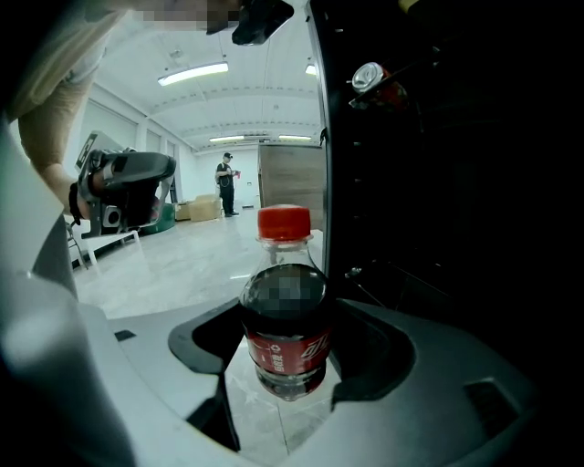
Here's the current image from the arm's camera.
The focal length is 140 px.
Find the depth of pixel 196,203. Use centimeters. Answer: 307.5 centimeters
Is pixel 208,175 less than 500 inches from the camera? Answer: yes
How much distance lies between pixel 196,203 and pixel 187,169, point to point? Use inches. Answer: 100.0 inches
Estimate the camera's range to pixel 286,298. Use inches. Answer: 2.7 inches
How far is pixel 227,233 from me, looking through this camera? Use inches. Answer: 73.1 inches
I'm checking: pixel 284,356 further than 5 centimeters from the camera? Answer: yes
